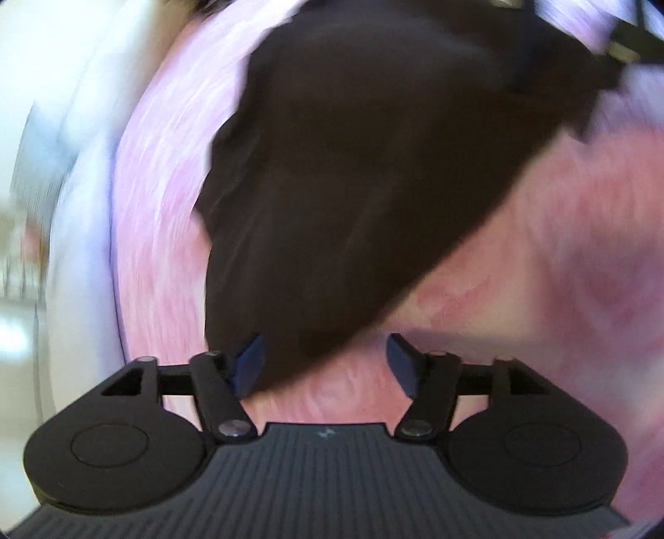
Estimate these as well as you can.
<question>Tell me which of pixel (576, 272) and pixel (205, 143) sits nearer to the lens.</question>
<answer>Pixel (576, 272) is closer.</answer>
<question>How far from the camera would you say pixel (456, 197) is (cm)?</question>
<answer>Looks like 15.3 centimeters.</answer>
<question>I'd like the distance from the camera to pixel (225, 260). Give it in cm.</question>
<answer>Depth: 27.2 centimeters.</answer>
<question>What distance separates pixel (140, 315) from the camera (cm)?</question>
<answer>44.0 centimeters or so.</answer>
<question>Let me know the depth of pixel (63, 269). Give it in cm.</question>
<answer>Maybe 54.7 centimeters.</answer>
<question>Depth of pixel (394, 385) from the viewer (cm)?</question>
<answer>Maybe 16.4 centimeters.</answer>
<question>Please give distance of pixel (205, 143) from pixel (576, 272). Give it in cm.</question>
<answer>They're about 40.9 centimeters apart.</answer>
